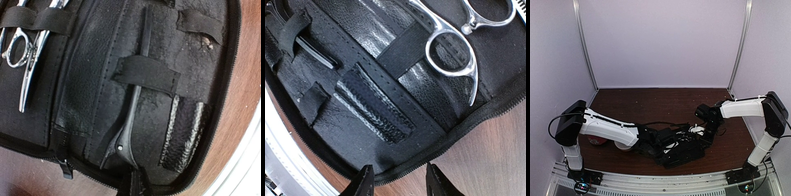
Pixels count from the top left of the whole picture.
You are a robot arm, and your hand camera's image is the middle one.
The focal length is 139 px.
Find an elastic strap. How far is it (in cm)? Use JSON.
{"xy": [404, 49], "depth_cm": 7.0}
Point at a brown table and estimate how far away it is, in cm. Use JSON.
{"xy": [493, 164], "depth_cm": 9.1}
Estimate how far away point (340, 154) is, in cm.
11.2
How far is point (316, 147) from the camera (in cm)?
10.7
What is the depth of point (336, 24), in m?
0.072
